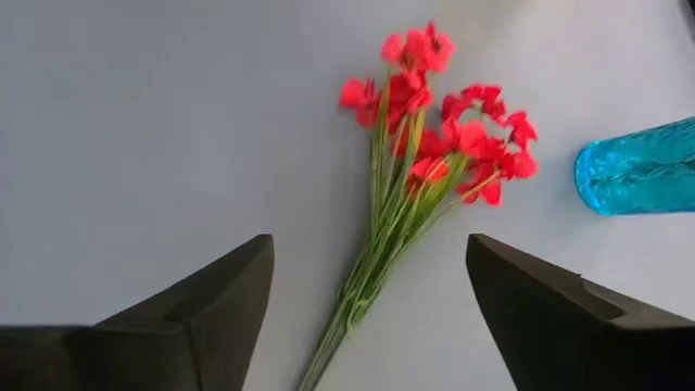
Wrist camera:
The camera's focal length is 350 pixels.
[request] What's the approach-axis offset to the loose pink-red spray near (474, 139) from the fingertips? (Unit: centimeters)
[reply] 12.0 cm
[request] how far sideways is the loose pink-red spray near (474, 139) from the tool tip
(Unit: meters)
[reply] 0.069 m right
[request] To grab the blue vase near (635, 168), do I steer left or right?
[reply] right
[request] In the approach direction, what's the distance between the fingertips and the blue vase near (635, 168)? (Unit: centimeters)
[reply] 13.9 cm
